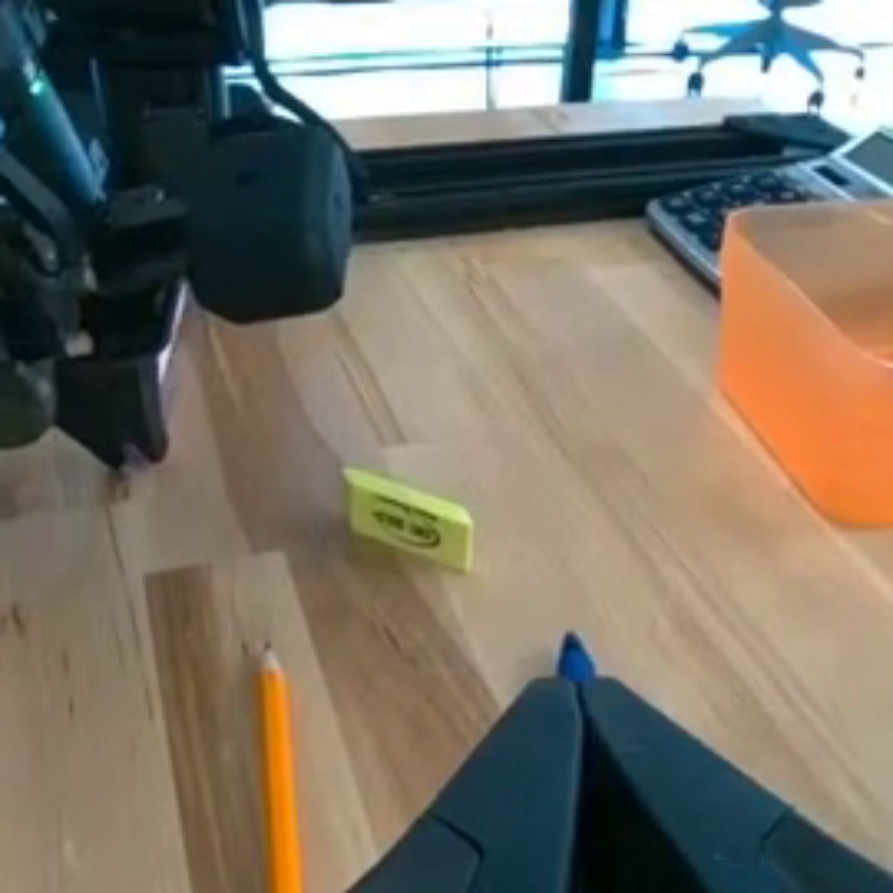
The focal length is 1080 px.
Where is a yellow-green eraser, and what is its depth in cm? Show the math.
Position in the image: (401, 517)
Edge pixels: (349, 498), (471, 542)
Apparent span = √((471 − 349)² + (542 − 498)²) = 130 px
Physical span ≈ 4.3 cm
Distance from the camera = focal length × physical span / apparent span = 1080 × 4.3 / 130 = 35.7 cm
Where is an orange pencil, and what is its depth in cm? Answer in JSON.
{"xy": [282, 818], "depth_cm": 25.8}
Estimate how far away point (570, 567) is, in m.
0.34
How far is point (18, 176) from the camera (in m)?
0.24
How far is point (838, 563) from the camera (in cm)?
35.4
